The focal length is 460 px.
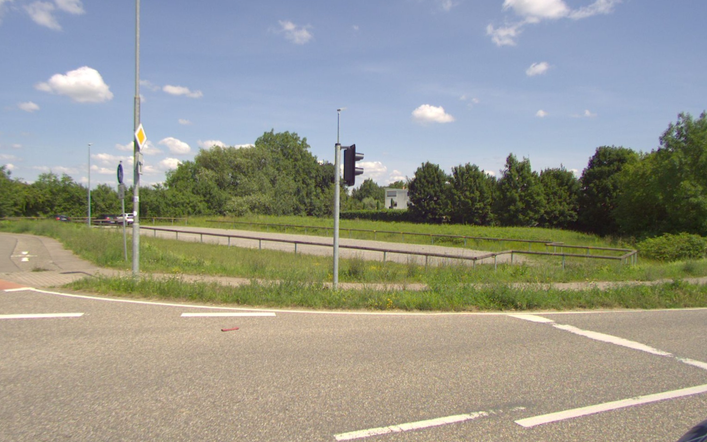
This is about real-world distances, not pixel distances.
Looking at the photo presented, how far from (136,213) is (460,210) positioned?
4726 cm

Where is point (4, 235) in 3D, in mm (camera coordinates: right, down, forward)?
(-19314, 743, 23732)

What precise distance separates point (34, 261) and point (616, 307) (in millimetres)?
15456

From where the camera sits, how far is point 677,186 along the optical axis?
3760 centimetres

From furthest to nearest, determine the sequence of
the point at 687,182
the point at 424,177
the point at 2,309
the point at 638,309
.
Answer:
the point at 424,177 → the point at 687,182 → the point at 638,309 → the point at 2,309

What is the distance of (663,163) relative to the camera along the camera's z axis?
128 ft

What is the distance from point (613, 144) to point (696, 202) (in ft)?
75.6

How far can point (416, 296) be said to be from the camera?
8.53 metres

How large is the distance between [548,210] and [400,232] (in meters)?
27.3

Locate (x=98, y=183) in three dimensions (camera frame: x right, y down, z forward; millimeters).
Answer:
(-35393, -5019, 60557)

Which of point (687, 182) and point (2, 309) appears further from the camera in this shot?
point (687, 182)

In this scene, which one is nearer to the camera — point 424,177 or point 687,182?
point 687,182

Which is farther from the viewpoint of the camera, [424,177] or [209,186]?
[424,177]

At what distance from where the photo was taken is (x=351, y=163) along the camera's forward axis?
9.10 metres

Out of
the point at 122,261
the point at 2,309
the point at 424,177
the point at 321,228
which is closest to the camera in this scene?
the point at 2,309

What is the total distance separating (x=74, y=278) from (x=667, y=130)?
141 feet

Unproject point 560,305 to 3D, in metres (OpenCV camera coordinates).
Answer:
(3.95, 1.57, 9.21)

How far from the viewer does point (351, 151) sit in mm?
9118

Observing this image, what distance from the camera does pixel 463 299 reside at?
862cm

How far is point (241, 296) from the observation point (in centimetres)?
821

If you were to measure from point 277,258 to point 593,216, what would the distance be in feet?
154

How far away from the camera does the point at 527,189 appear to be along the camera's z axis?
65.1 metres

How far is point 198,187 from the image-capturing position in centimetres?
7360
